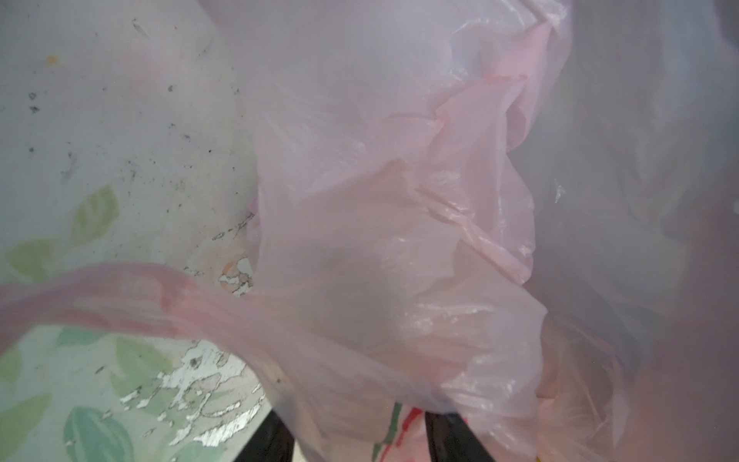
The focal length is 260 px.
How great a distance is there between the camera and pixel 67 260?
13.1cm

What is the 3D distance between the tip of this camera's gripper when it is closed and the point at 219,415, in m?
0.105

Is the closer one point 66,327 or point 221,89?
point 66,327

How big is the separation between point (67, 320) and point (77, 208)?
0.175 ft

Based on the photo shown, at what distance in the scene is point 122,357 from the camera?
0.136 m

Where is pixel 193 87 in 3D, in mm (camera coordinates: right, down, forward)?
(-102, -93, 158)

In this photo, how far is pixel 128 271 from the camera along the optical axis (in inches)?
5.49

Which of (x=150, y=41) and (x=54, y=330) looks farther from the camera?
(x=150, y=41)

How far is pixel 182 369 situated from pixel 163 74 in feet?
0.526

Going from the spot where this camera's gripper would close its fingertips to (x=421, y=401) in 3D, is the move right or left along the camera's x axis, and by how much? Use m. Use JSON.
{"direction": "right", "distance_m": 0.020}

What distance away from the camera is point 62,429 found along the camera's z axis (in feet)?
0.413

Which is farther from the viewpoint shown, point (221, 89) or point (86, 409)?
point (221, 89)

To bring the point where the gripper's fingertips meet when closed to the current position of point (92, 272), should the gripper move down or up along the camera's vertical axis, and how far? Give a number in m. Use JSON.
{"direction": "up", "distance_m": 0.040}

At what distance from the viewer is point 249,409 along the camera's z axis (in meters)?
0.155

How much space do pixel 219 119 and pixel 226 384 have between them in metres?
0.150

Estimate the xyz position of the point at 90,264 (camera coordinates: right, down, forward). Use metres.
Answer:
(-0.140, 0.006, 0.134)

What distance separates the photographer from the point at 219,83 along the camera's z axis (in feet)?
0.534

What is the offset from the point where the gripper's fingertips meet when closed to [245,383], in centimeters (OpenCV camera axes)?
(-6.8, 2.4, 6.1)

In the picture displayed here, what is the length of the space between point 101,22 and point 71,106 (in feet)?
0.158

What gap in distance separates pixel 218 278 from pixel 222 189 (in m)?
0.051

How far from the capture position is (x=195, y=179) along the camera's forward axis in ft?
0.506

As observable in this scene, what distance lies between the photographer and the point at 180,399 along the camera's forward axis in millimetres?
144

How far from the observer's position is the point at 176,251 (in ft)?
0.486

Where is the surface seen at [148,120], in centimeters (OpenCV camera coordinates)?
(-12.1, -7.0, 14.8)

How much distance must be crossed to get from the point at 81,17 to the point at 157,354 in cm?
17.7
